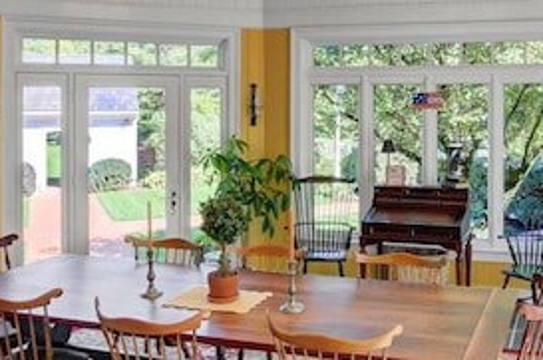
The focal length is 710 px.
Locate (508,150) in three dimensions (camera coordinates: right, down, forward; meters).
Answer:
(2.11, -0.25, 6.09)

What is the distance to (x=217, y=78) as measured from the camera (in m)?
6.83

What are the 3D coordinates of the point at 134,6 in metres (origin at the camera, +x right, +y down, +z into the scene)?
(-1.21, -1.57, 6.54)

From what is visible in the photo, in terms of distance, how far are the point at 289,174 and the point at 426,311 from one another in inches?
127

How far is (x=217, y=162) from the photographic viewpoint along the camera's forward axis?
254 inches

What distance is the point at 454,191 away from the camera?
5938 millimetres

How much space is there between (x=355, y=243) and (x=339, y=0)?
2.30 metres

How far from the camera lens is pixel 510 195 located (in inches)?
241

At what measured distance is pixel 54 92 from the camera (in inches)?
257

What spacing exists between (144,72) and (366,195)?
2326mm

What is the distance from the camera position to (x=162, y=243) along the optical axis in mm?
4759

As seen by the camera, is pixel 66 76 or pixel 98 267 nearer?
pixel 98 267

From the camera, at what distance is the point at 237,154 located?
674cm

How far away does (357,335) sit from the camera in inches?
126

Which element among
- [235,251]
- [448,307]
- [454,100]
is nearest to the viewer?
[448,307]

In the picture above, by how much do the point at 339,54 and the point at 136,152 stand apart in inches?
80.9

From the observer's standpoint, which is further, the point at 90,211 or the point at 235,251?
the point at 90,211

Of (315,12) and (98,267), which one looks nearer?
(98,267)

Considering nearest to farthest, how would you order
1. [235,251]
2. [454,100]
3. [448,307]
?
1. [448,307]
2. [235,251]
3. [454,100]

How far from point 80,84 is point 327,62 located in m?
2.20

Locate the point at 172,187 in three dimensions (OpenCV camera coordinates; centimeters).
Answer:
(-88, 5, 685)

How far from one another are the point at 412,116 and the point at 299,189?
4.14 feet

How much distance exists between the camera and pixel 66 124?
6556mm
